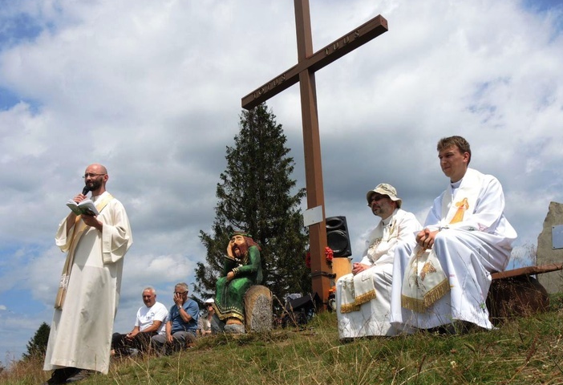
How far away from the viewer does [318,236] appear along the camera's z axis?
9.62 m

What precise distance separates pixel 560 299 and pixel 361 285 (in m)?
1.94

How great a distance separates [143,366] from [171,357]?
25.5 inches

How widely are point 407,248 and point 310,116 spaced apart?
5.15 meters

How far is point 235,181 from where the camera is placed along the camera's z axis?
95.8ft

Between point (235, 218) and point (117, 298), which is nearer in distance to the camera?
point (117, 298)

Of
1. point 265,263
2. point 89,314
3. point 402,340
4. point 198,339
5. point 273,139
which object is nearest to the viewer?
point 402,340

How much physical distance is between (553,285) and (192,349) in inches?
207

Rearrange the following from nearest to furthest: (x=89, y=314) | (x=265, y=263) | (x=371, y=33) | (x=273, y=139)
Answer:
(x=89, y=314) → (x=371, y=33) → (x=265, y=263) → (x=273, y=139)

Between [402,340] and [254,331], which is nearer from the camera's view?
[402,340]

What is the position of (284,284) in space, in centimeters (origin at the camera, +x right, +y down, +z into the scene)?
(12, 387, 2547)

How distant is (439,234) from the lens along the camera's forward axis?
4.89 m

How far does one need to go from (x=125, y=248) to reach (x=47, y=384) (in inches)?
64.0

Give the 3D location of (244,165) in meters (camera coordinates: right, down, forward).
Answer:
(-1.82, -1.31, 29.56)

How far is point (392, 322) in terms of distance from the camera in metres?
5.06

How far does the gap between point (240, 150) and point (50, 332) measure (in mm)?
23539

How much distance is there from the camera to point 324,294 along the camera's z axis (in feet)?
30.7

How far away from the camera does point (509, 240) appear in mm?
5045

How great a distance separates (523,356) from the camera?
332cm

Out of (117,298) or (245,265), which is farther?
(245,265)

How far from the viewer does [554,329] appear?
12.6ft

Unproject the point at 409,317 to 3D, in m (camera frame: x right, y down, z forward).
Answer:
(1.07, 1.04, 5.06)

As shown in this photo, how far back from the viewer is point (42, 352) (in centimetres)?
1022
